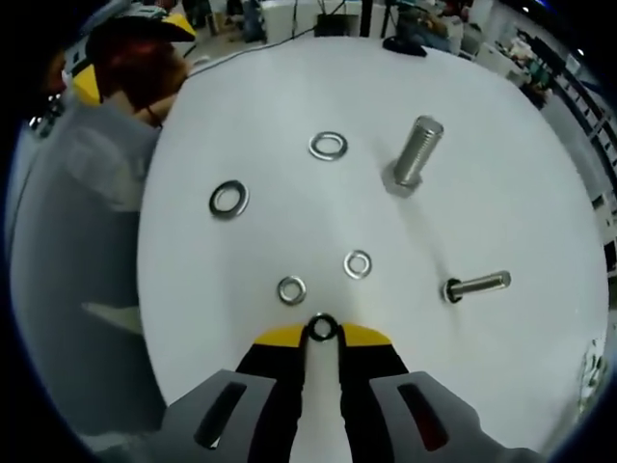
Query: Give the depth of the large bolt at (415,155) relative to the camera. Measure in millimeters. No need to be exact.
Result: 116
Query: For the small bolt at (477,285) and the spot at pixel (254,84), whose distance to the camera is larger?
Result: spot at pixel (254,84)
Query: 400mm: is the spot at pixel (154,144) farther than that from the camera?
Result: No.
